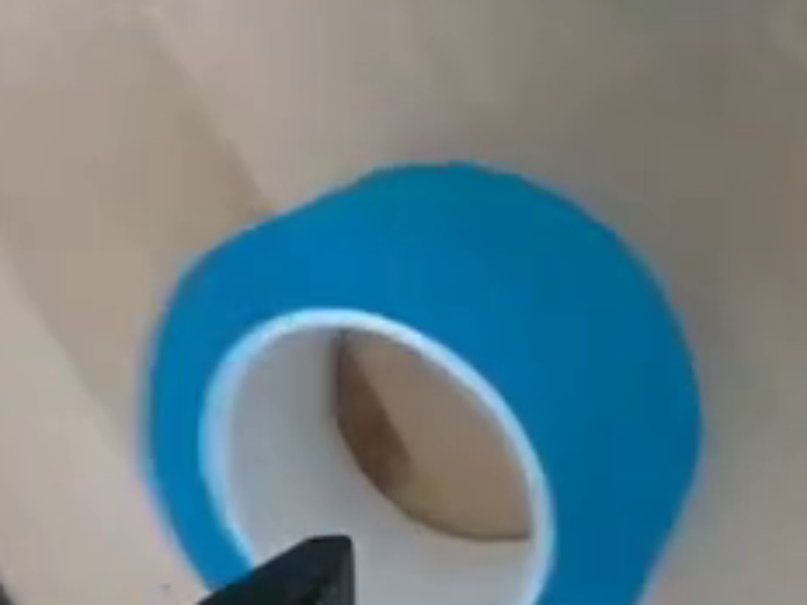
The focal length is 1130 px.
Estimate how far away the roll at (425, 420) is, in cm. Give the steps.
Physical span ~ 5.8 cm
Edge pixels: (214, 251), (640, 593)
Apparent span = sqrt((640 - 214)**2 + (593 - 251)**2) = 546 px
Depth = focal length * physical span / apparent span = 1130 * 5.8 / 546 = 12.0 cm
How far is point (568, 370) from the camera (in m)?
0.110
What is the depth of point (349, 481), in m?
0.150
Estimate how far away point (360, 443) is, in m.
0.152
